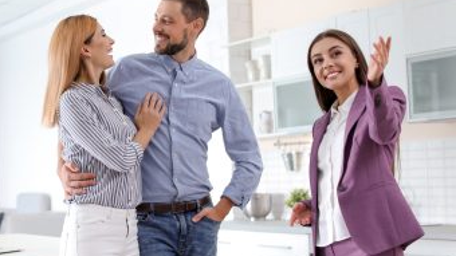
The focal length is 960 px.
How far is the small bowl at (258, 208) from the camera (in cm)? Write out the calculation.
Opposite edges: (244, 209), (271, 209)
True span ≈ 17.5 cm
Apparent span = 271 − 244 = 27 px
Depth = focal length × true span ÷ apparent span = 960 × 17.5 ÷ 27 = 622.2 cm
